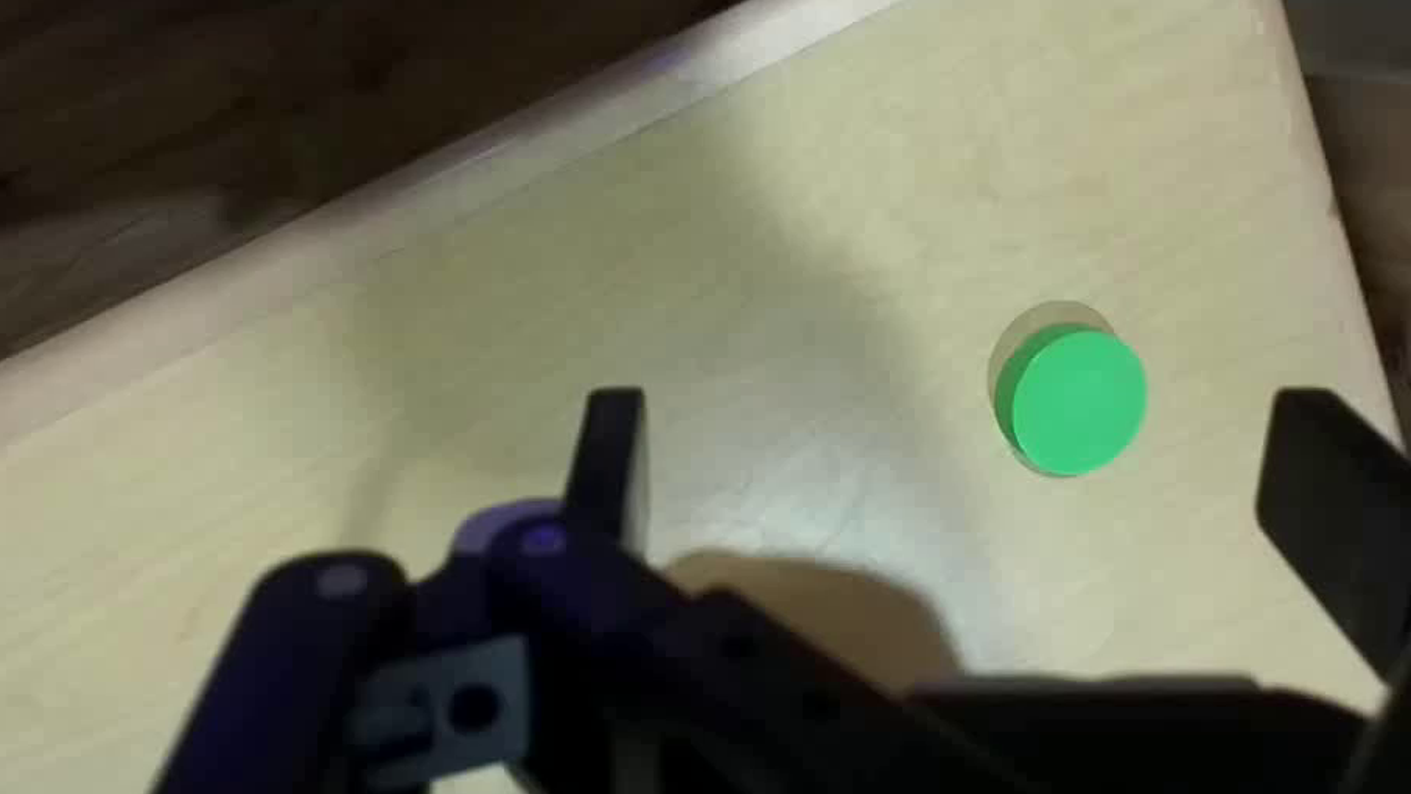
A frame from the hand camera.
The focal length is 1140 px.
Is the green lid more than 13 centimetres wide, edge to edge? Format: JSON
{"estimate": false}

